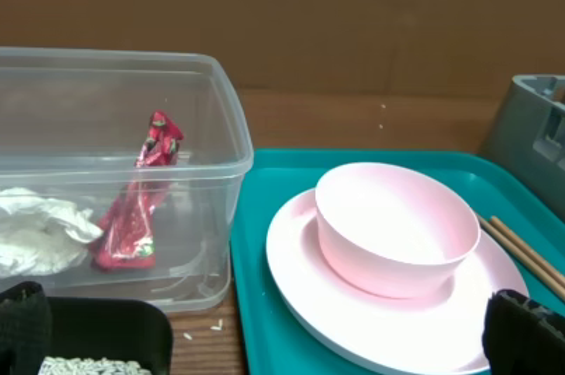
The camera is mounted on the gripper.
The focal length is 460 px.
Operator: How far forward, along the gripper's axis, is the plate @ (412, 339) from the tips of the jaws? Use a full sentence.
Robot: The plate lies ahead of the gripper tips, along the gripper axis, by 5 inches.
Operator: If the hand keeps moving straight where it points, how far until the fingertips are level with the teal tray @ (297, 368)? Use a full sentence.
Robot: Along where the gripper points, the separation between its tips and the teal tray @ (297, 368) is 4 inches.
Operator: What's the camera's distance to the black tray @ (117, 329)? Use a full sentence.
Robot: The black tray @ (117, 329) appears at a camera distance of 10 inches.
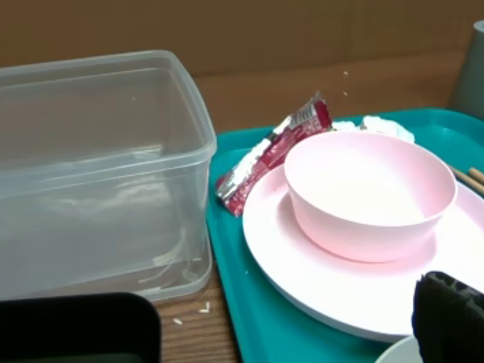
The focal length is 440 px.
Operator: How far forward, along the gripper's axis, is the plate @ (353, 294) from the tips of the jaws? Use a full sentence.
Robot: The plate @ (353, 294) lies ahead of the gripper tips, along the gripper axis, by 6 inches.
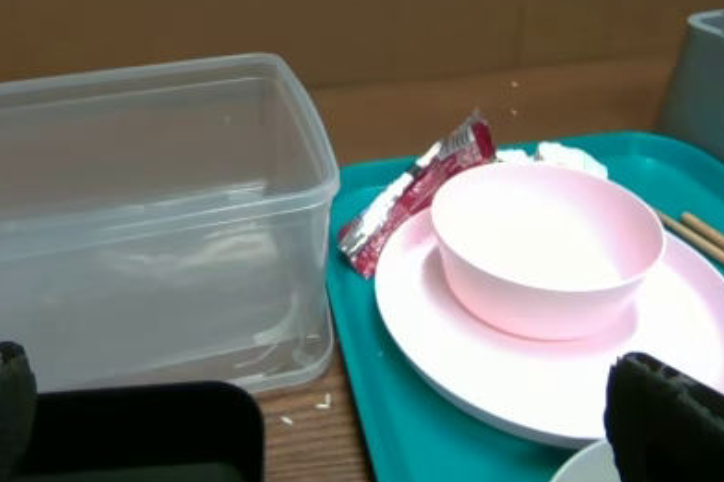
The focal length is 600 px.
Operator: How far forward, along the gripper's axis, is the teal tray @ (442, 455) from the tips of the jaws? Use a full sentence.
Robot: The teal tray lies ahead of the gripper tips, along the gripper axis, by 4 inches.
